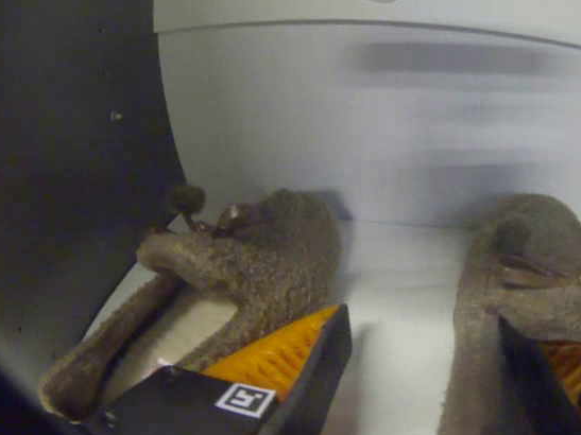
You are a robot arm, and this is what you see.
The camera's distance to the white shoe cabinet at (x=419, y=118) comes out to 0.185 metres.
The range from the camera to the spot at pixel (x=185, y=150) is 0.275 metres.
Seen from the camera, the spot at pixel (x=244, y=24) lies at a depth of 0.187 metres.
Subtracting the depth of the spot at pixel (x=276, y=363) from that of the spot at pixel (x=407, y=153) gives 0.094 metres.
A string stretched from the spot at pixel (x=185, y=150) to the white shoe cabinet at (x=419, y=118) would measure 0.186 metres.
